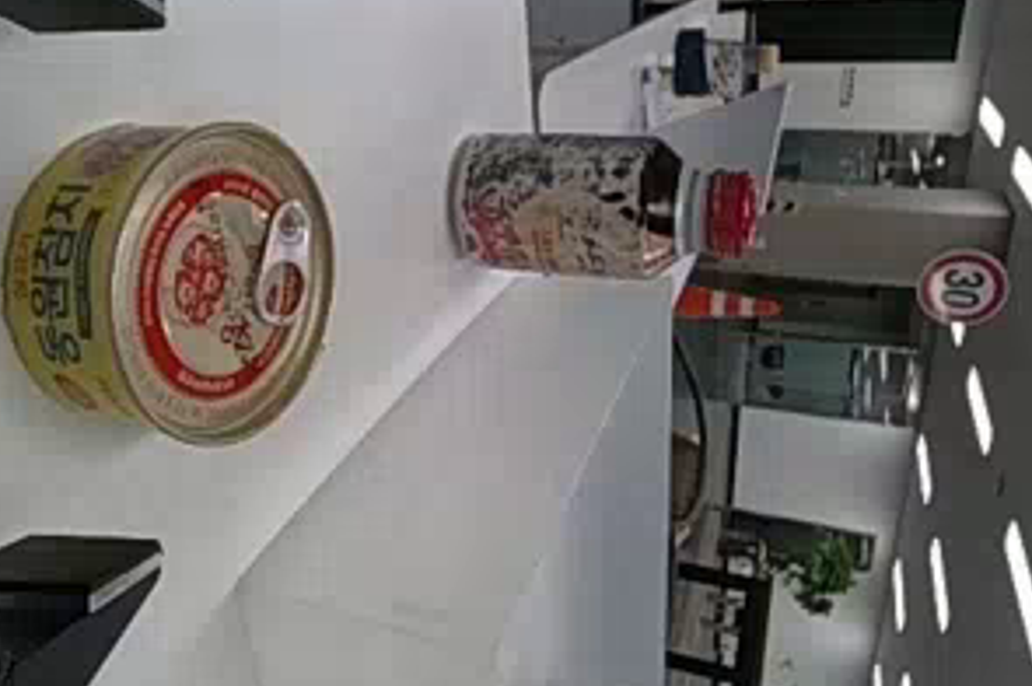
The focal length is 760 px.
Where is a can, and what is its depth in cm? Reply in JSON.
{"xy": [169, 236], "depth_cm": 16.0}
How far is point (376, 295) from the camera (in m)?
0.300
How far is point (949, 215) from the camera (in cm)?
746.8
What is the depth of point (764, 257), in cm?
836.1
